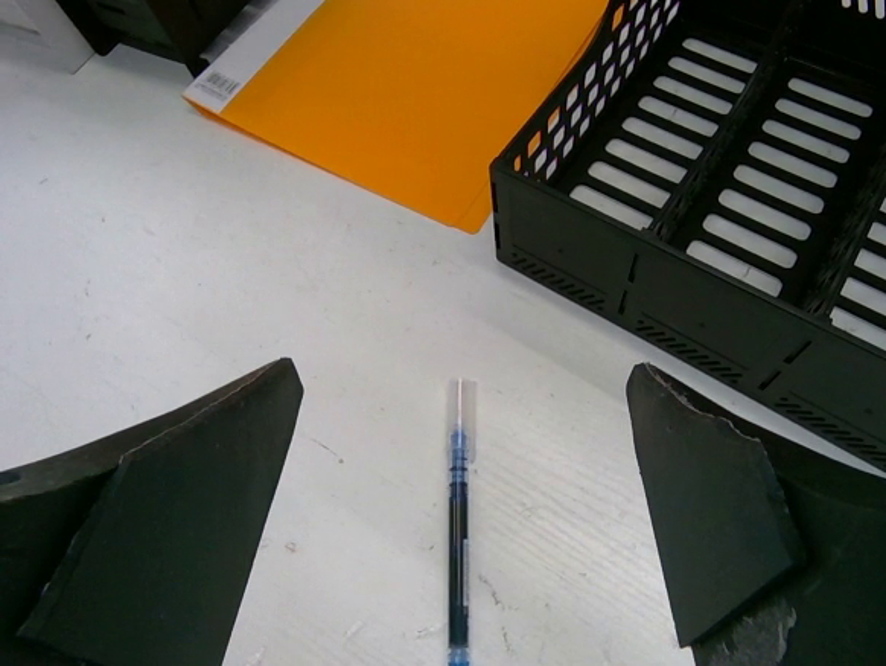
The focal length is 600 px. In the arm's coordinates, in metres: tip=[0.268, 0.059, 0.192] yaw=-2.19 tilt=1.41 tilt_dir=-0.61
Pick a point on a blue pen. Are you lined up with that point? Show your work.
Blue pen: at (455, 546)
Where the gripper would land if it went straight down: (491, 515)
Offset right in the image ≈ -0.016 m
Offset up in the image ≈ -0.015 m
Image right, in the arm's axes = (cos(yaw), sin(yaw)) = (cos(-2.19), sin(-2.19)) = (-0.580, -0.814)
Image up, in the arm's axes = (-sin(yaw), cos(yaw)) = (0.814, -0.580)
Move = offset right · image right + offset up · image up = -0.016 · (-0.580, -0.814) + (-0.015) · (0.814, -0.580) = (-0.003, 0.022) m
New position = tip + move = (0.268, 0.059) + (-0.003, 0.022) = (0.265, 0.081) m
Length of the move = √((-0.003)² + 0.022²) = 0.022 m
Lined up (within 0.02 m)? 0.022 ≥ 0.02, so no
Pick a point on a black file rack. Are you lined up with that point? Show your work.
Black file rack: at (731, 302)
Where the gripper would land if it went straight down: (491, 515)
Offset right in the image ≈ 0.111 m
Offset up in the image ≈ 0.077 m
Image right, in the arm's axes = (cos(yaw), sin(yaw)) = (cos(-2.19), sin(-2.19)) = (-0.580, -0.814)
Image up, in the arm's axes = (-sin(yaw), cos(yaw)) = (0.814, -0.580)
Move = offset right · image right + offset up · image up = 0.111 · (-0.580, -0.814) + 0.077 · (0.814, -0.580) = (-0.002, -0.135) m
New position = tip + move = (0.268, 0.059) + (-0.002, -0.135) = (0.266, -0.076) m
Length of the move = √((-0.002)² + (-0.135)²) = 0.135 m
Lined up (within 0.02 m)? 0.135 ≥ 0.02, so no
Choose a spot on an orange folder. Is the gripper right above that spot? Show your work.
Orange folder: at (427, 58)
Where the gripper would land if it went straight down: (491, 515)
Offset right in the image ≈ -0.049 m
Offset up in the image ≈ 0.329 m
Image right, in the arm's axes = (cos(yaw), sin(yaw)) = (cos(-2.19), sin(-2.19)) = (-0.580, -0.814)
Image up, in the arm's axes = (-sin(yaw), cos(yaw)) = (0.814, -0.580)
Move = offset right · image right + offset up · image up = -0.049 · (-0.580, -0.814) + 0.329 · (0.814, -0.580) = (0.296, -0.151) m
New position = tip + move = (0.268, 0.059) + (0.296, -0.151) = (0.564, -0.092) m
Length of the move = √(0.296² + (-0.151)²) = 0.332 m
Lined up (within 0.02 m)? 0.332 ≥ 0.02, so no
